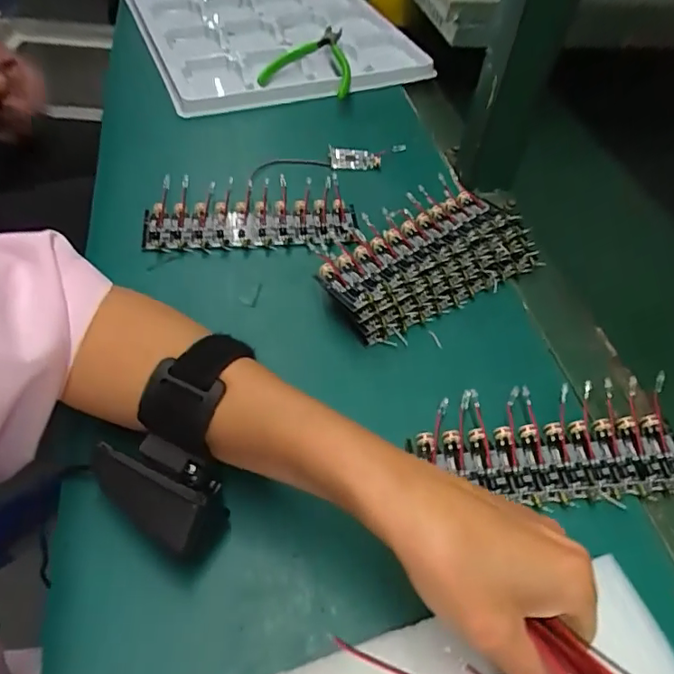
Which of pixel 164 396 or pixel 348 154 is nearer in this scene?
pixel 164 396

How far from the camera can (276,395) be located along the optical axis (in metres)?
0.243

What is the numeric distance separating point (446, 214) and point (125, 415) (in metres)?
0.276

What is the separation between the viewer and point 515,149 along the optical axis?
467 millimetres

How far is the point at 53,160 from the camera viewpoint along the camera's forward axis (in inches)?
24.84

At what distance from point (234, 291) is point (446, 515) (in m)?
0.245

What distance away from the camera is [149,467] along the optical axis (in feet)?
0.847

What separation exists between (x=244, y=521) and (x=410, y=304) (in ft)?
0.581

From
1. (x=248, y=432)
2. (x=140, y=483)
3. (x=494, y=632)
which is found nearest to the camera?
(x=494, y=632)

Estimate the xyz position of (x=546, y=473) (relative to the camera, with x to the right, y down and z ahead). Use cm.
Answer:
(11.7, 7.7, 30.7)

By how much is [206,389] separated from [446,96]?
55.8cm

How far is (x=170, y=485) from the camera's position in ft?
0.820

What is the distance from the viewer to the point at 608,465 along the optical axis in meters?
0.315

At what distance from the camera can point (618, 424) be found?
0.329 m

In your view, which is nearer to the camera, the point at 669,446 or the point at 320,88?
the point at 669,446

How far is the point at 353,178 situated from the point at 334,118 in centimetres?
13.2

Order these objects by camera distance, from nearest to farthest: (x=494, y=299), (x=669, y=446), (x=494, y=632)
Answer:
(x=494, y=632)
(x=669, y=446)
(x=494, y=299)

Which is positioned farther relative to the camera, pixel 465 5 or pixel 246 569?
pixel 465 5

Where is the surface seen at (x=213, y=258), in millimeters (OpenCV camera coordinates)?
(-92, -58, 407)

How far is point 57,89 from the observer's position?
1111 mm

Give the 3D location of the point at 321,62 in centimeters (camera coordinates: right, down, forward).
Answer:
(-1.8, -31.4, 62.6)

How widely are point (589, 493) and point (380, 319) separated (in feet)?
0.524

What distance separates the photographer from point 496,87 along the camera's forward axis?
16.68 inches
